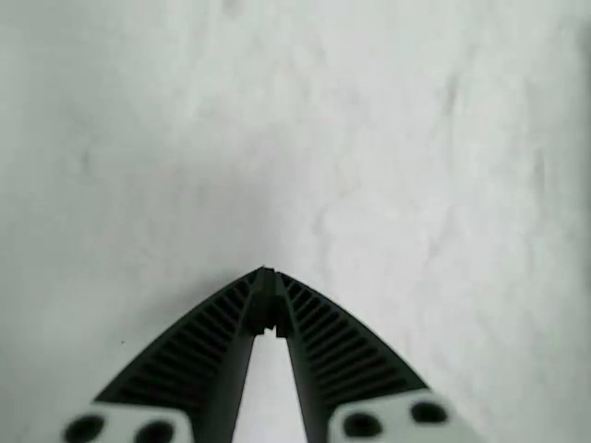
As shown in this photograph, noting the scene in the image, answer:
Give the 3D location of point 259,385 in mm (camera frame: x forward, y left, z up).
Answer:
(136, 12, -53)

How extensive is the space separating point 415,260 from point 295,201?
43 mm

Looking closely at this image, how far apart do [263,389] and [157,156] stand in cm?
8.3

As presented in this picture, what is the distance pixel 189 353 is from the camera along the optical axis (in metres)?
0.092

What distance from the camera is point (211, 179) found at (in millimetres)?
133

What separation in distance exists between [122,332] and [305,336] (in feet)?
0.231

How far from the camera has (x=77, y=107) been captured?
13.3 cm

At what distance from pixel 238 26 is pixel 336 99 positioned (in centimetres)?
3.8

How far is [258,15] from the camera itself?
13.1 cm

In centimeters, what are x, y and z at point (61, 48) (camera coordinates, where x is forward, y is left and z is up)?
(13.2, 7.4, 5.5)

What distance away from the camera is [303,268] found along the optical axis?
134mm

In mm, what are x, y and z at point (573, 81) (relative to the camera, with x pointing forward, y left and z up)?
(130, -87, 44)

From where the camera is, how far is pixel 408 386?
0.271 ft

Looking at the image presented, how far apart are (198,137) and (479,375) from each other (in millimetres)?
118

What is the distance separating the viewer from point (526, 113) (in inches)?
5.14

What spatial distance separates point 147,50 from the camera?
132 mm

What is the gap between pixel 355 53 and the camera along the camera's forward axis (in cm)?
13.1

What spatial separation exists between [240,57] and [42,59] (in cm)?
6.3
